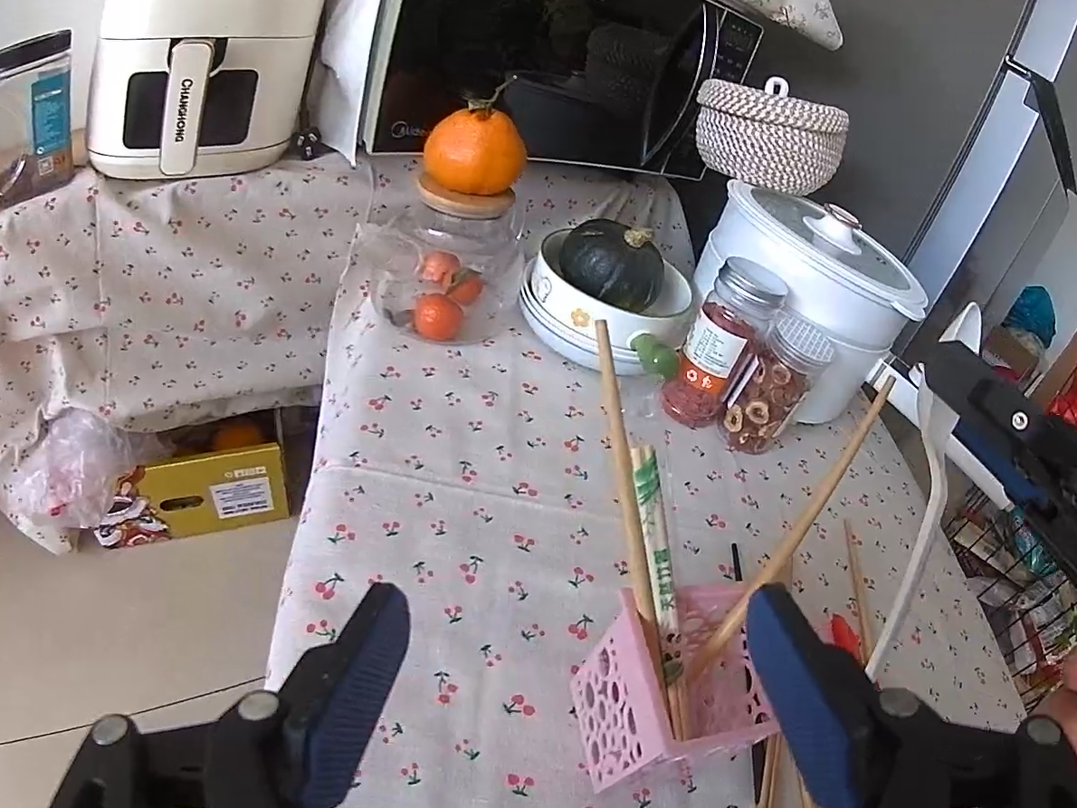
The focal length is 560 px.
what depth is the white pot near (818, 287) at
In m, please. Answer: The camera is 0.424 m from the white pot near (818, 287).
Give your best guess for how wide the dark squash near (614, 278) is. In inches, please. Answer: 3.7 in
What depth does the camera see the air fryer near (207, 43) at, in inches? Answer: Approximately 10.6 in.
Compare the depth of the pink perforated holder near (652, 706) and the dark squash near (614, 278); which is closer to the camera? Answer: That would be the pink perforated holder.
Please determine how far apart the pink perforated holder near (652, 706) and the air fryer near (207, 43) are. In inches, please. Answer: Around 20.4 in, point to point.
